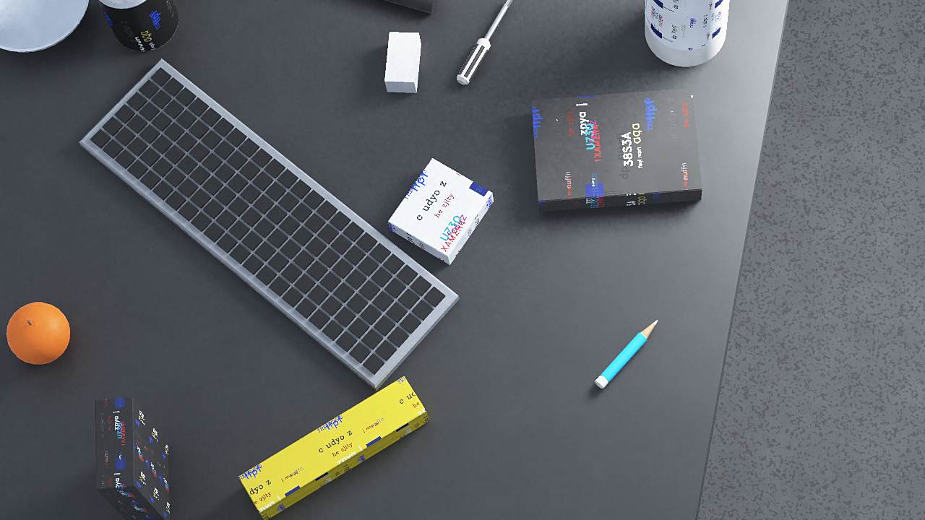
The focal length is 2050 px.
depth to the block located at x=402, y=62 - 2.21 m
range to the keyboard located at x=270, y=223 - 2.17 m
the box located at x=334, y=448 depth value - 2.05 m
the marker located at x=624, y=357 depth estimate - 2.09 m
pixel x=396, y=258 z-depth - 2.14 m
